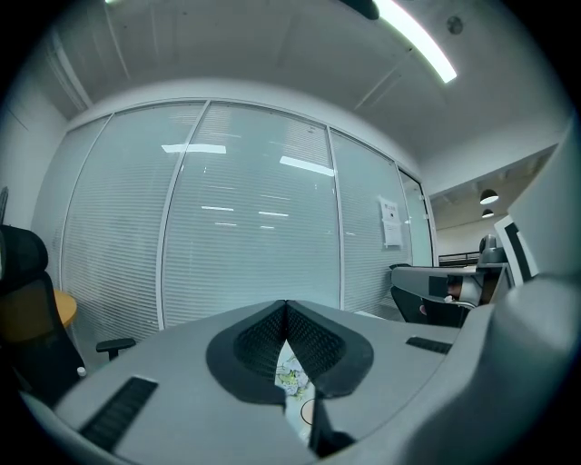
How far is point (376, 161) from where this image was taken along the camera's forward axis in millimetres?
1335

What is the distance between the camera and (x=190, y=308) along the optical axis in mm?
586

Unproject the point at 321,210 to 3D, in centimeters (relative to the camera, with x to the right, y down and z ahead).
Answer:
(22.5, -15.4, 93.8)

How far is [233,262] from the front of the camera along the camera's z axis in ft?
2.312

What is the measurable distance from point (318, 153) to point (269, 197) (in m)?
0.600

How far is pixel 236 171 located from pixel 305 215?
53.0 centimetres

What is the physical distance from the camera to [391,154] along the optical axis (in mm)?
1536

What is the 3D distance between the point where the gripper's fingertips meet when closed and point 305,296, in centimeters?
76.6

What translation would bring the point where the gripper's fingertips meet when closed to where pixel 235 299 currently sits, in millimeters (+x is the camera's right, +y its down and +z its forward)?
(-301, 311, 562)

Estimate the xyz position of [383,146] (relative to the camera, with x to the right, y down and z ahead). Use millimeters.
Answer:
(1296, -1184, 1494)

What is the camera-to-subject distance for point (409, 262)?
49.06 inches

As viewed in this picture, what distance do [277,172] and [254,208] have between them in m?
0.307

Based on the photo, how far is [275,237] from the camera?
0.801m

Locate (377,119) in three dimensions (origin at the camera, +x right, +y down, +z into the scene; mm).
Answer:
(1444, -1867, 1649)

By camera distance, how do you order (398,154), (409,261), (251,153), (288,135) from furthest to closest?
(398,154) → (409,261) → (288,135) → (251,153)

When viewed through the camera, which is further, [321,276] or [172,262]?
[321,276]

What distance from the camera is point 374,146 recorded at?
4.466 ft

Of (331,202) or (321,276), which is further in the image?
(331,202)

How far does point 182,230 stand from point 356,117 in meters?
2.274

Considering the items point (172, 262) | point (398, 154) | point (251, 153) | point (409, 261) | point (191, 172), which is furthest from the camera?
point (398, 154)

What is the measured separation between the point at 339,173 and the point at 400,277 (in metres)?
1.137

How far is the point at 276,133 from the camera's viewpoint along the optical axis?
37.18 inches

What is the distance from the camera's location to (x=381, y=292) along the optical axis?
3.336 feet

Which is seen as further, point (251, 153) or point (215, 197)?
point (251, 153)

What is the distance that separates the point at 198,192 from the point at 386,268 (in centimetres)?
157.3

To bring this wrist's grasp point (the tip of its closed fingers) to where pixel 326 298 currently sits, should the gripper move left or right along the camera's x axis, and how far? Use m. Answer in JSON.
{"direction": "right", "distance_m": 0.232}

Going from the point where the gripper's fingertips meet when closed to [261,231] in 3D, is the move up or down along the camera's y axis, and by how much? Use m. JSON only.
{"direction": "up", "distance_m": 0.060}
